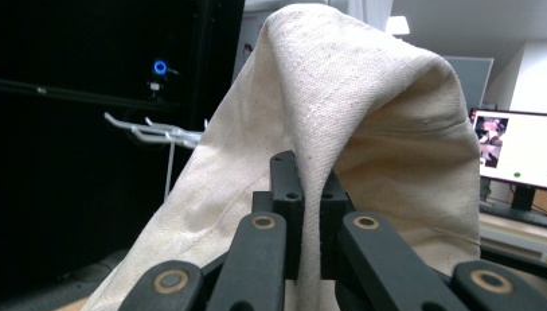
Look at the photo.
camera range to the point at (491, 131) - 1.50 m
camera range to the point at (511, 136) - 1.46 m
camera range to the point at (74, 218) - 1.25 m
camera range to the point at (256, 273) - 0.05 m
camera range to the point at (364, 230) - 0.07 m
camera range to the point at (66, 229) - 1.23 m
